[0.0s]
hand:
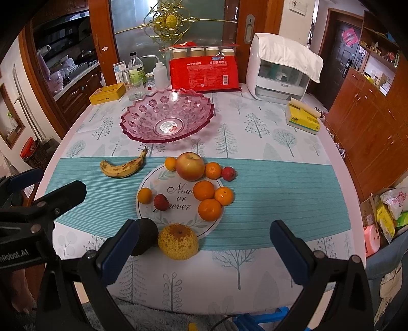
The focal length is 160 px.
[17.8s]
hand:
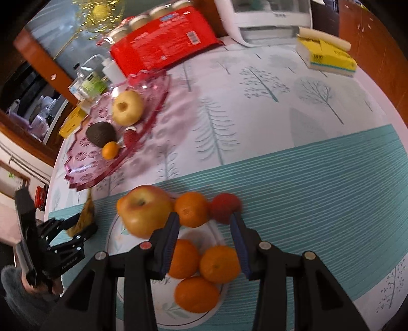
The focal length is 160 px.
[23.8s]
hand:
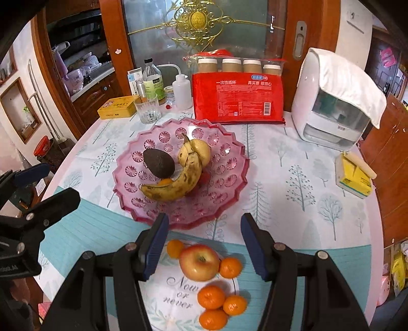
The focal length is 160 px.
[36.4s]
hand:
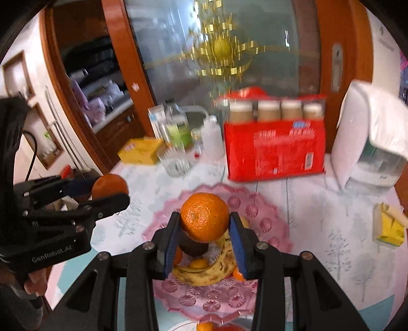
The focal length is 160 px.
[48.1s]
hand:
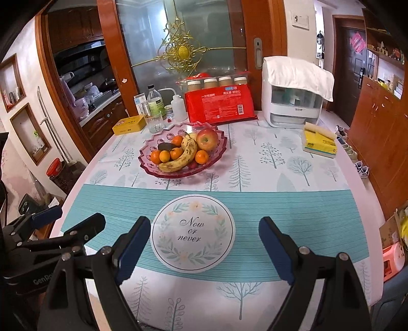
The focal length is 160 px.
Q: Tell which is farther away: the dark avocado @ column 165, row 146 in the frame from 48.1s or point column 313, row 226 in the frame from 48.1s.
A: dark avocado @ column 165, row 146 in the frame from 48.1s
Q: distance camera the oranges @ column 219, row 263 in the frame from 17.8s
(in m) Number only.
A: 0.124
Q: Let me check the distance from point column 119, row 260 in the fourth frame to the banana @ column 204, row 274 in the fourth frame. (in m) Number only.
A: 0.199
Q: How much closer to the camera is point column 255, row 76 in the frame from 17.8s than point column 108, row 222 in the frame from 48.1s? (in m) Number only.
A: 0.131
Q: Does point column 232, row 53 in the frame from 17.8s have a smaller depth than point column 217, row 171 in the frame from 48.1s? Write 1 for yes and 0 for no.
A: 1
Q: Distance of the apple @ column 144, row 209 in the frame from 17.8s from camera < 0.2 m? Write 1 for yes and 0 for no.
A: 1
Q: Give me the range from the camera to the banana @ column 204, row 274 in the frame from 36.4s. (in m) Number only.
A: 0.222
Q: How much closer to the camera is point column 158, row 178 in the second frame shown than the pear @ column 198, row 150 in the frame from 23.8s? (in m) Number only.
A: 0.097
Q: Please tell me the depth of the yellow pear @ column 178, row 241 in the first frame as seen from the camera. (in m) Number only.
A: 0.235
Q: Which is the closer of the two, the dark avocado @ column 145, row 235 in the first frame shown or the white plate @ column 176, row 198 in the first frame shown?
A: dark avocado
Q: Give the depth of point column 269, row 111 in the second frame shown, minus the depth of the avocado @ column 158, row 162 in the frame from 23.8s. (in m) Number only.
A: -0.109
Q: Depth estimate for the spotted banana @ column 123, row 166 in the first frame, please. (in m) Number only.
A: 0.345
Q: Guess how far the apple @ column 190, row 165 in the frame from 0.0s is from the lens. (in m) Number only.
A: 0.321
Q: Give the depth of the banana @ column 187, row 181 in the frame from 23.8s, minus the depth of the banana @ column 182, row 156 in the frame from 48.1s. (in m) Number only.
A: -0.160
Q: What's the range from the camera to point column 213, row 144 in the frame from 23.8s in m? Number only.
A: 0.362
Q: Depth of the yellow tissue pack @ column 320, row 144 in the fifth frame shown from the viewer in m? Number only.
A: 0.424
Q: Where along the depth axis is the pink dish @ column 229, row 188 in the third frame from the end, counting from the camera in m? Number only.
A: 0.279
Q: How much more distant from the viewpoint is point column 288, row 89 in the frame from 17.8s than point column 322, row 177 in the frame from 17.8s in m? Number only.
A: 0.065
